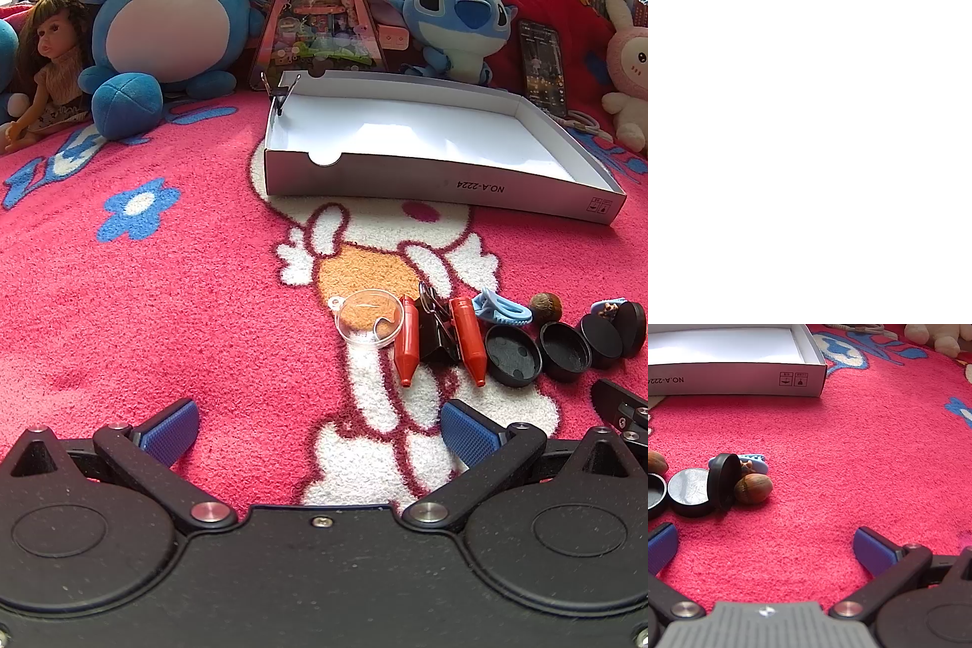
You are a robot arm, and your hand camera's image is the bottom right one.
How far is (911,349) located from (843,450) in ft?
1.066

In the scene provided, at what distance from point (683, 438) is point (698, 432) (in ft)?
0.043

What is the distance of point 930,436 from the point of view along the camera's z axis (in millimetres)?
245

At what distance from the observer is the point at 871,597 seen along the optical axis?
6.6 centimetres

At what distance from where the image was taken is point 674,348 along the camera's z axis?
1.011ft

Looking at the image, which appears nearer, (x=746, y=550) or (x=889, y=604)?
(x=889, y=604)

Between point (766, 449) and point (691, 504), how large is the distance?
0.076 metres

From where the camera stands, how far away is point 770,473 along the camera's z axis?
0.188 meters

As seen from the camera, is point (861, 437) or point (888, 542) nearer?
point (888, 542)

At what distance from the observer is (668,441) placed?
19.4 cm

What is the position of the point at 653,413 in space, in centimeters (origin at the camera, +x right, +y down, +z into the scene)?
(-13.7, -6.3, 21.1)

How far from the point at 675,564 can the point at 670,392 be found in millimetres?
173

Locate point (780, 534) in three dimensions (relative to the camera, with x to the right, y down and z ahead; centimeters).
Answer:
(-1.6, 2.8, 15.6)

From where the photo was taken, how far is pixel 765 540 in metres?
0.151

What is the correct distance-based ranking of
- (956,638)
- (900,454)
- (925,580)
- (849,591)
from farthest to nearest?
(900,454)
(849,591)
(925,580)
(956,638)

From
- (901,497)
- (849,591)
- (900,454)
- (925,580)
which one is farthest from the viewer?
(900,454)

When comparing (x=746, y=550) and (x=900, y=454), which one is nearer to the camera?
(x=746, y=550)

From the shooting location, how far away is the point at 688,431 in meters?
0.204

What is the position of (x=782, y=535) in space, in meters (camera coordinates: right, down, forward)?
(-0.015, 0.028, 0.156)

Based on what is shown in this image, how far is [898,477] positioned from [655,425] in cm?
19.9

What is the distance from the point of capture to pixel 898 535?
16.7cm

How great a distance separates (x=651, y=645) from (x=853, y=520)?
14.2 centimetres

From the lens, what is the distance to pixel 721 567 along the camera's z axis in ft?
0.445
